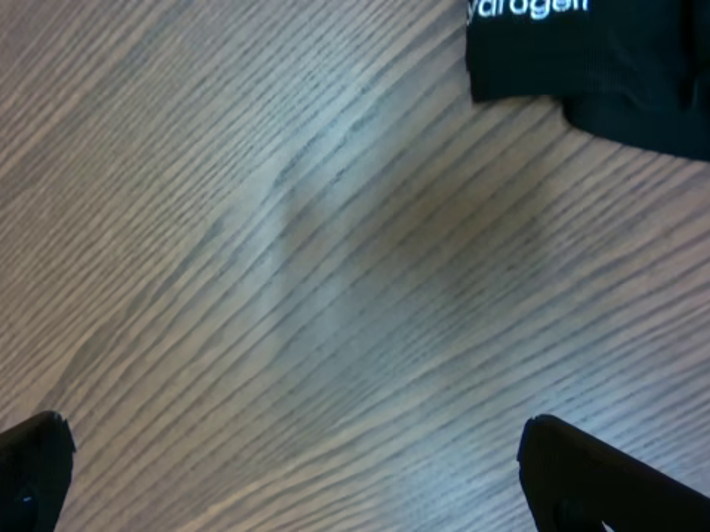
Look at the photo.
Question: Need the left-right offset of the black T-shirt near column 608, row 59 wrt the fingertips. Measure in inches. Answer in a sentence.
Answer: With respect to the gripper tips, the lateral displacement of the black T-shirt near column 608, row 59 is 4.6 in to the right.

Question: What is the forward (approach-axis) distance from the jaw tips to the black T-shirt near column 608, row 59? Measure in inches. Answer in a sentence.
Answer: Only counting the approach direction, the black T-shirt near column 608, row 59 is forward of the fingertip plane by 4.8 in.

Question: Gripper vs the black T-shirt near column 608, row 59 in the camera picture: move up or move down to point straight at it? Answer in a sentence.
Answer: Pointing the TCP at the black T-shirt near column 608, row 59 means moving it in the image up.

